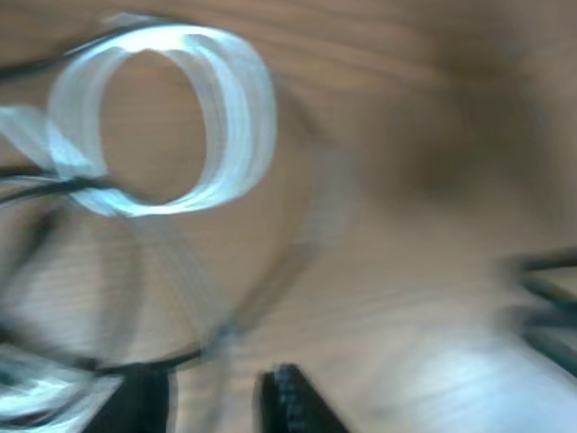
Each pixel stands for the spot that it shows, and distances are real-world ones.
spatial distance the spot at pixel (x=141, y=72) to the spot at pixel (x=501, y=95): 31 cm
spatial distance the spot at pixel (x=312, y=114) to the spot at pixel (x=190, y=148): 9 cm
spatial distance the spot at pixel (x=385, y=103) to the spot at pixel (x=360, y=103): 2 cm
the spot at pixel (x=385, y=103) depth estimate: 36 cm
the spot at pixel (x=501, y=95) camera range: 44 cm
the spot at pixel (x=141, y=72) observed depth: 25 cm
